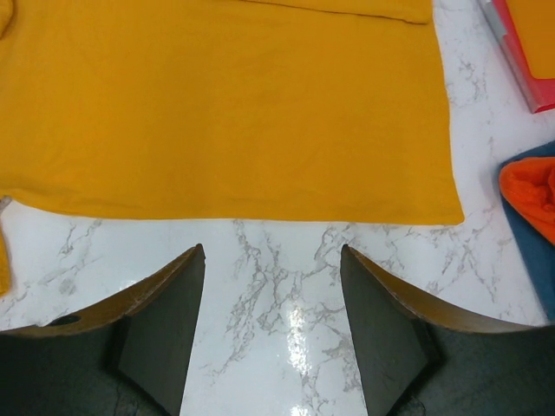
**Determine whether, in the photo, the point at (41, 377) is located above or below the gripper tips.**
below

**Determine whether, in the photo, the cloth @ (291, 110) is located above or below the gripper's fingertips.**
above

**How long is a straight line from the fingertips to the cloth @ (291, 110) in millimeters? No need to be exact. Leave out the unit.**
210

